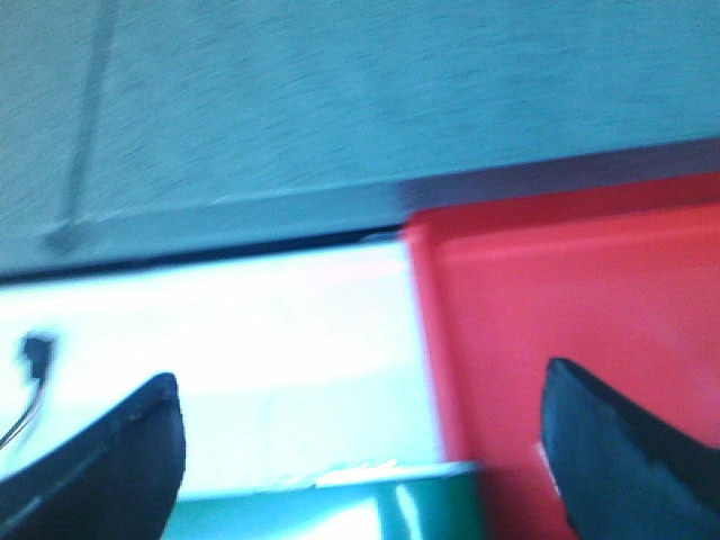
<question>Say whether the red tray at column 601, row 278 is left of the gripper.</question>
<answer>no</answer>
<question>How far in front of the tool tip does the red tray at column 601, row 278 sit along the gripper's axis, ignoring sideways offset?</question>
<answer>about 25 cm</answer>
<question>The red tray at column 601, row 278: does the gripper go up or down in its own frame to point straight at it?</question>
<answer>down</answer>
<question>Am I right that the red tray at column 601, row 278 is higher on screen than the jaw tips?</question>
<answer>yes</answer>
